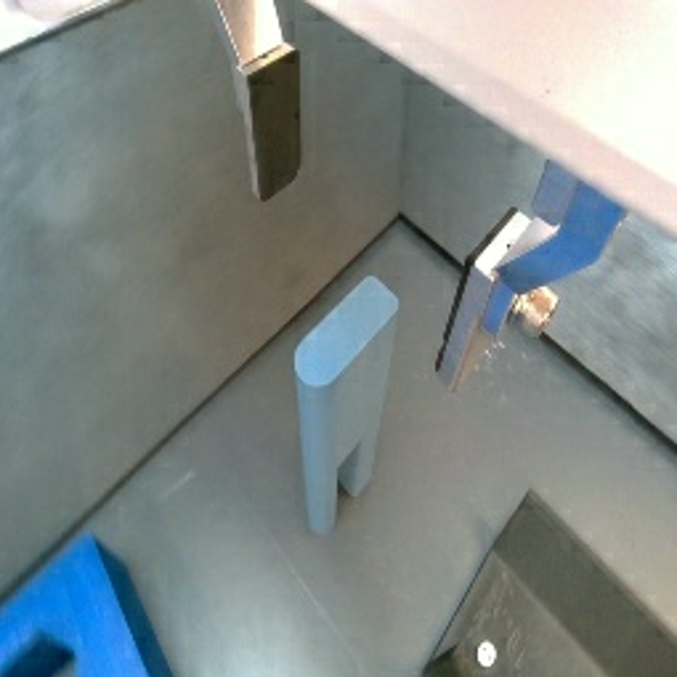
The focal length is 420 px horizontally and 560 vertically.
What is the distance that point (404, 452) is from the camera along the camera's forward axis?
1.044ft

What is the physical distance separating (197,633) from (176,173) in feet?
0.780

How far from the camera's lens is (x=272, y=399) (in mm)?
334

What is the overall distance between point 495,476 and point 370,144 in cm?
24.8

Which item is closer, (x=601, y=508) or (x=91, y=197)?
(x=91, y=197)

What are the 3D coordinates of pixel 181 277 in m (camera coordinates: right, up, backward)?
(-0.117, 0.034, -0.309)

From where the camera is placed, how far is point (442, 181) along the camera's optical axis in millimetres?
405

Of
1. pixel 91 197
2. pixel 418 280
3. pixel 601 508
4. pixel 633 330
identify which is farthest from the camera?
pixel 418 280

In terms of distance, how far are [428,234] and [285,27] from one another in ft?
0.624

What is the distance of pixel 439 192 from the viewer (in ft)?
1.332

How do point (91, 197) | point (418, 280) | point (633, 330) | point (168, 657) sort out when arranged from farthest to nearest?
point (418, 280)
point (633, 330)
point (91, 197)
point (168, 657)

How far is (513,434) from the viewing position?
327 millimetres

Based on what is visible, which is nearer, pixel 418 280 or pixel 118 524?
pixel 118 524

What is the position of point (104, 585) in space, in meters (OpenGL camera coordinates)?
(-0.128, -0.102, -0.223)

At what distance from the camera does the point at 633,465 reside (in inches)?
12.54

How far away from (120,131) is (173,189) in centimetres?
4.4

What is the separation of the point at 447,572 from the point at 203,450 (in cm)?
18.8

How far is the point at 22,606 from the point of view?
21.7cm

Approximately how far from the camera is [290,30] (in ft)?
1.131

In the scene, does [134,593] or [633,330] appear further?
[633,330]

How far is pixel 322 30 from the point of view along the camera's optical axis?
0.361 meters

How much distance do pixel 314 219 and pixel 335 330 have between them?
20.6 centimetres

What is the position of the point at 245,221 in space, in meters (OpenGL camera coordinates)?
(-0.075, 0.071, -0.334)
